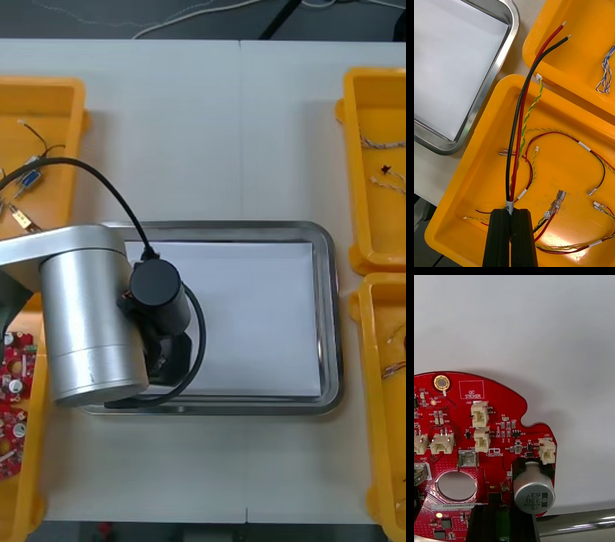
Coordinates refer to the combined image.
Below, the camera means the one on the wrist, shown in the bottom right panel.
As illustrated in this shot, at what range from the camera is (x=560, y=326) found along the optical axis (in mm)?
98

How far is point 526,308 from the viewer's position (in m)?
0.093

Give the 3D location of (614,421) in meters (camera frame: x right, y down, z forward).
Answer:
(0.056, 0.008, 0.122)

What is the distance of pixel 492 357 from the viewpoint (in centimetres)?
10.0

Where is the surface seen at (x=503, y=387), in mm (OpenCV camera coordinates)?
(-4, -8, 88)

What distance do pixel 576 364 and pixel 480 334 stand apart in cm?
4.8

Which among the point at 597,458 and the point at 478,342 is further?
the point at 597,458

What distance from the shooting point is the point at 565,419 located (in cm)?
11.7

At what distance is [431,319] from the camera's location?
9.0 cm

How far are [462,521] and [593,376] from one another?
10.1 centimetres

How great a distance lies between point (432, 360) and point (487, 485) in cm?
6.6

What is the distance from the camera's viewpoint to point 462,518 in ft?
0.360

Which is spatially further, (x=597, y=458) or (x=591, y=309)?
(x=597, y=458)

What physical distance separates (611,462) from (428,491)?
10.7 cm

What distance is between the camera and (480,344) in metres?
0.097

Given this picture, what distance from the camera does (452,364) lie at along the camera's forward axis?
9.9cm

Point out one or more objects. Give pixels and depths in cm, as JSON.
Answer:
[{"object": "round red circuit board", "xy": [460, 433], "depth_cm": 9.3}]
